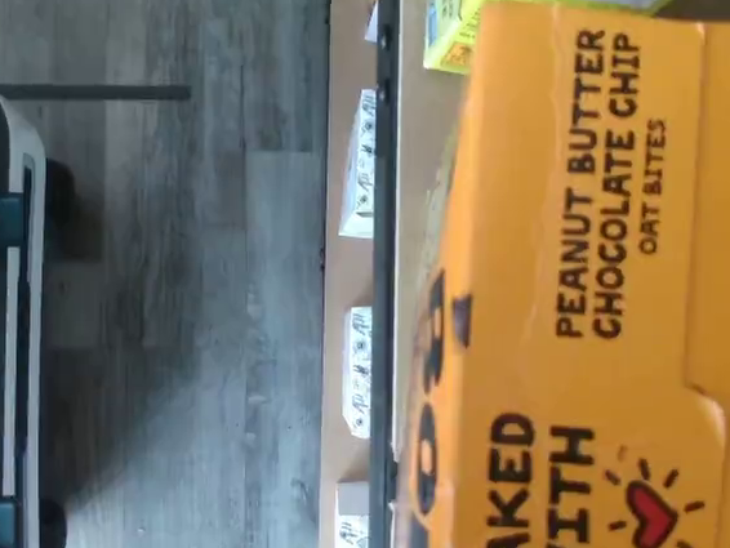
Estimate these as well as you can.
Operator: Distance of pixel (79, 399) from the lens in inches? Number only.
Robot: 37.2
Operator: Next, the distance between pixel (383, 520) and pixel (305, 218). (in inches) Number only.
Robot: 29.0
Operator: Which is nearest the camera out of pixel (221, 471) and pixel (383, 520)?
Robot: pixel (383, 520)
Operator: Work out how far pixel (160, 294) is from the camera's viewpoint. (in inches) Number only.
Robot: 38.0
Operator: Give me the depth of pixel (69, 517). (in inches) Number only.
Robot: 36.6
